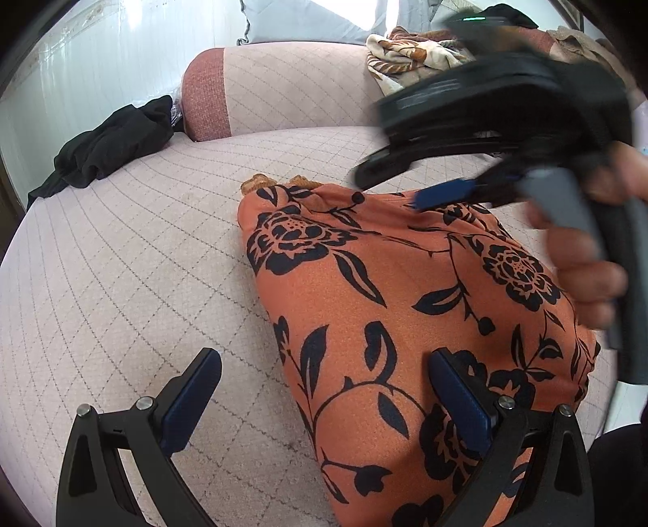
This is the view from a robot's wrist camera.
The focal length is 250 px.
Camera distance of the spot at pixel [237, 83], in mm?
357 mm

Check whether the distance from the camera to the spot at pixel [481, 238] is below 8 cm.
no

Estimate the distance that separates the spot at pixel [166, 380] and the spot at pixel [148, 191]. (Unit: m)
0.276 m

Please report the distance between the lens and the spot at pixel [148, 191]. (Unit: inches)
10.6 in

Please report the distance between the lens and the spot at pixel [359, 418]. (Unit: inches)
3.2 in

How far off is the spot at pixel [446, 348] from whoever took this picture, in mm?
98 mm

